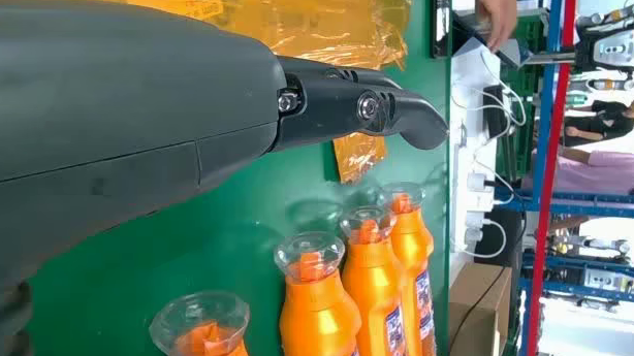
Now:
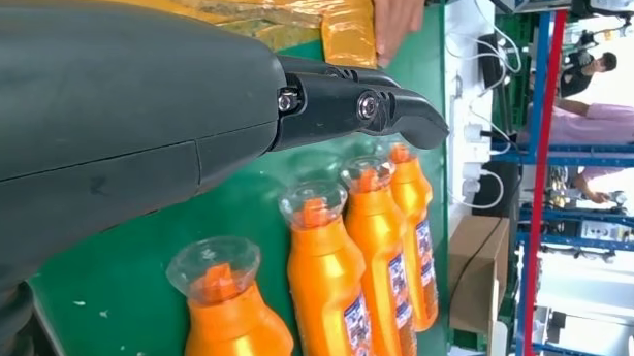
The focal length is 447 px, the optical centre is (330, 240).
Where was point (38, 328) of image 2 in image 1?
out of view
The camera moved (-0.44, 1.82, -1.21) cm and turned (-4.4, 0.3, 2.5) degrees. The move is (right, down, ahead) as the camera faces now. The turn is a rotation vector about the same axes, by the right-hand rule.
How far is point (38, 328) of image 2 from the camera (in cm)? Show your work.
Match in image 1: out of view, so can't triangulate
Depth by eye: about 23.4 cm
